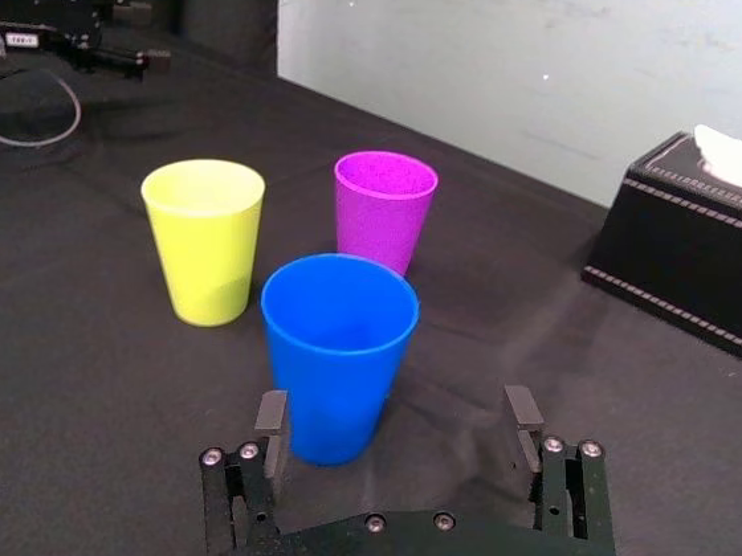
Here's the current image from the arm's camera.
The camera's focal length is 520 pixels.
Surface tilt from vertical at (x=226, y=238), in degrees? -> 10°
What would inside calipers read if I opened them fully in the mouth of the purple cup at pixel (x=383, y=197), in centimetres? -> 6 centimeters
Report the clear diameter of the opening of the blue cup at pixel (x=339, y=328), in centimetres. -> 6 centimeters
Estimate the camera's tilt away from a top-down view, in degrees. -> 54°
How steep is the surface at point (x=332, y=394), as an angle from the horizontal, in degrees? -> 81°
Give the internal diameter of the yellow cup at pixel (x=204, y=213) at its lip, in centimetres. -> 6 centimeters
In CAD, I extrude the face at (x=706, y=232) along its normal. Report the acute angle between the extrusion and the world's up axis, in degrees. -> 89°
